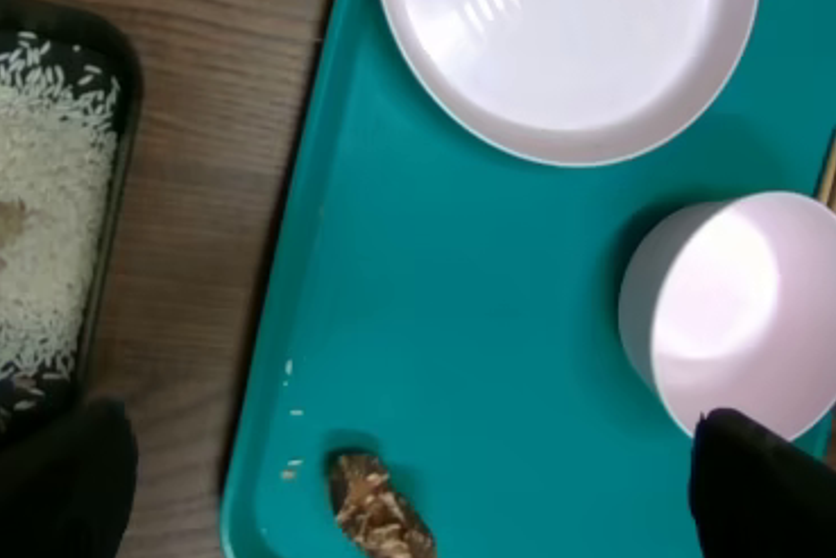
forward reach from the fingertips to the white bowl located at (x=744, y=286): 24 centimeters
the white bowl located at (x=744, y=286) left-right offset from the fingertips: right by 17 centimeters
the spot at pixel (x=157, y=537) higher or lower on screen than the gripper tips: lower
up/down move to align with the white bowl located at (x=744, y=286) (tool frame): down by 14 centimeters
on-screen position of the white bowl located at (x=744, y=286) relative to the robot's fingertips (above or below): above
